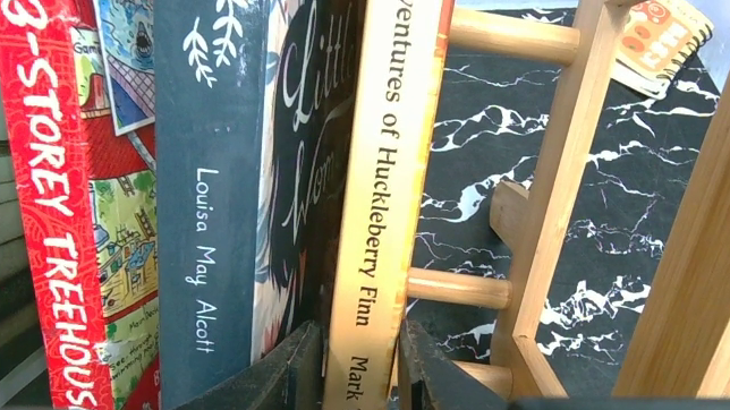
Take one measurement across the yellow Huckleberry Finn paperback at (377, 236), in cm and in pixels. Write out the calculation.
Real span ≈ 1.7 cm
Edge pixels: (340, 232), (412, 240)
Apparent span = √((412 - 340)² + (240 - 232)²) = 72 px
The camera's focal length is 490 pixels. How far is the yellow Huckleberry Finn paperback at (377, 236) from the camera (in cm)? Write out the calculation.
Distance = focal length × real span / apparent span = 490 × 1.7 / 72 = 11.6 cm
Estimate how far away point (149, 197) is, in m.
0.115
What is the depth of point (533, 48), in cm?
20.7
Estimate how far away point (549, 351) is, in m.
0.280
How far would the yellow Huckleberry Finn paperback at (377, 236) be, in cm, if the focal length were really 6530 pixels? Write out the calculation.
Distance = focal length × real span / apparent span = 6530 × 1.7 / 72 = 154.2 cm
